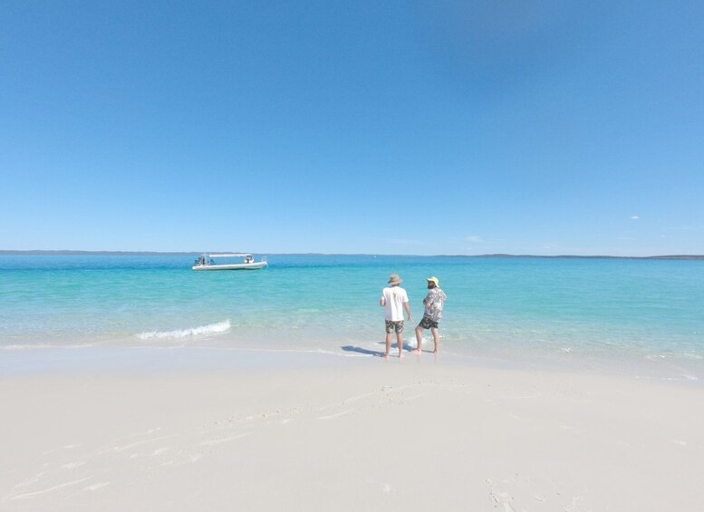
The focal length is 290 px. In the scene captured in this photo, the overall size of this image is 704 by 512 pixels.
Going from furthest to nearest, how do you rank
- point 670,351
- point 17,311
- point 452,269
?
point 452,269 > point 17,311 > point 670,351

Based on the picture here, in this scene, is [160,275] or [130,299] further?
[160,275]

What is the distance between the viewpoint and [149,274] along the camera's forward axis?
141 ft

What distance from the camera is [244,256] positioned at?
50.8 metres

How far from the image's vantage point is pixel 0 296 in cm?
1773

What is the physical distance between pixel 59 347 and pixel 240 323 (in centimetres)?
506

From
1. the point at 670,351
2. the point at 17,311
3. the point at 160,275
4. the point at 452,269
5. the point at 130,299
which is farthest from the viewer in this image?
the point at 452,269

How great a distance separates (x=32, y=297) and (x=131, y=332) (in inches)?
546

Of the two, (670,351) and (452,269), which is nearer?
(670,351)

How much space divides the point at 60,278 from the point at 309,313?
35.0 metres

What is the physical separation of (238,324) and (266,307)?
3.77 metres

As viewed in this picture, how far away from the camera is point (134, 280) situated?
102 ft

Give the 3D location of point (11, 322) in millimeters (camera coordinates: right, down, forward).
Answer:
(-13111, 2545, 11172)

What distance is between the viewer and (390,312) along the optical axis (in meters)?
7.11

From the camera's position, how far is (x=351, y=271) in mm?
54562

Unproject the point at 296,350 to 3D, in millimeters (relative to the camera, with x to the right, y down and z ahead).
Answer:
(-1557, 2655, 8180)

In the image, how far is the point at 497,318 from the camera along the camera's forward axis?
12.4 metres

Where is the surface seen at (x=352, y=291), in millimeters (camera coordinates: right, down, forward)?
(71, 2758, 22656)

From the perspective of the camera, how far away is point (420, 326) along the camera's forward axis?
7652 mm

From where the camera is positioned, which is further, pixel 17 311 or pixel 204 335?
pixel 17 311

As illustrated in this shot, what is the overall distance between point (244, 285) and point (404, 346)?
73.0 ft

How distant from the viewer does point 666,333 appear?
982cm

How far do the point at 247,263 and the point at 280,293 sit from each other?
3484 centimetres
